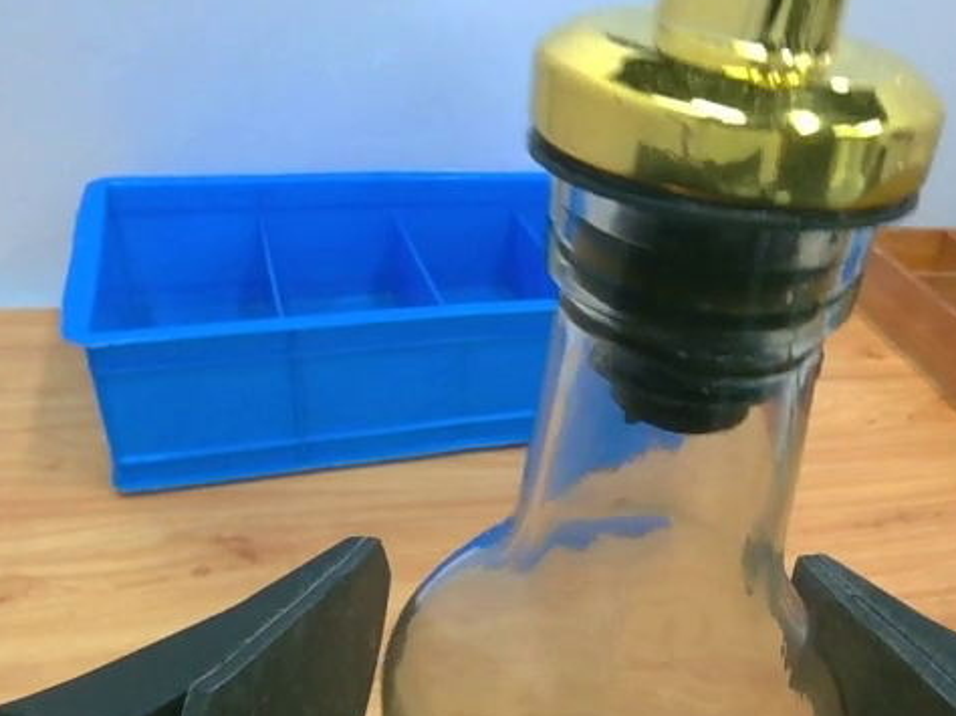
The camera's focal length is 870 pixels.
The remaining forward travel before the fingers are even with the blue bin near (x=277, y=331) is 204 mm.
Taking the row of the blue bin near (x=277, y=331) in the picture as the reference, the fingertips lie below it.
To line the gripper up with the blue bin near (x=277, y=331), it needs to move 141 mm left.
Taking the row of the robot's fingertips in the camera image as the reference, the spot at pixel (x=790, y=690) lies below it.
